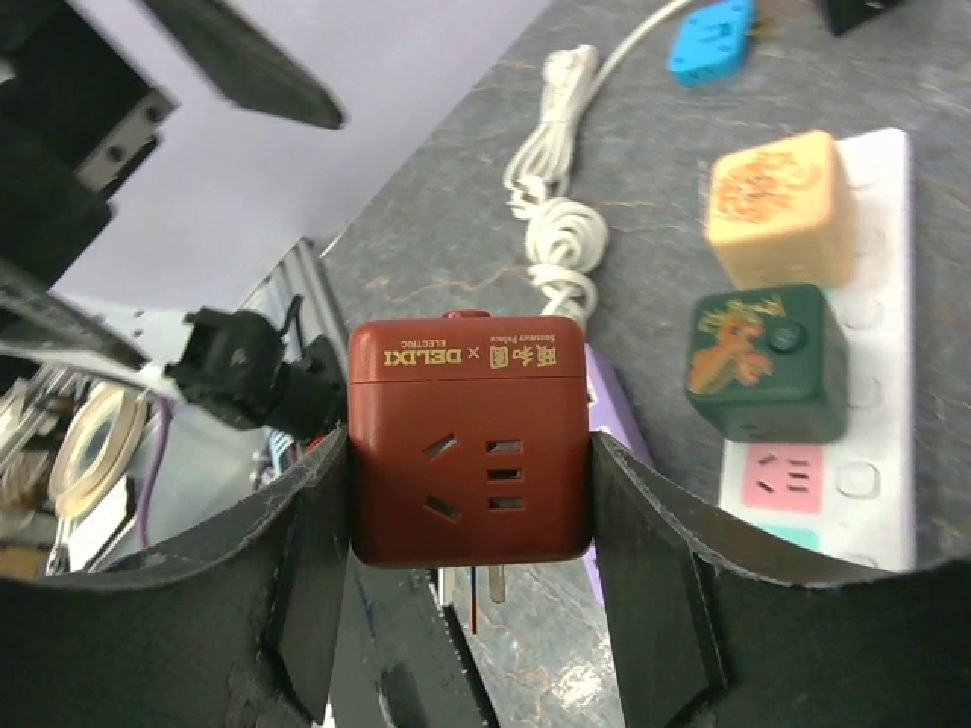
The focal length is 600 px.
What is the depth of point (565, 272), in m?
0.404
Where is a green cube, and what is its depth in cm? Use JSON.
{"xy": [766, 378], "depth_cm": 24.4}
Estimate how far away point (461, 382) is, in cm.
13.4
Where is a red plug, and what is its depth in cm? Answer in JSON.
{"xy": [466, 417], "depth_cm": 13.3}
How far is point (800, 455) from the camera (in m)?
0.279
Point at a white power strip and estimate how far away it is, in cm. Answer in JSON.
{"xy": [847, 511], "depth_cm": 25.7}
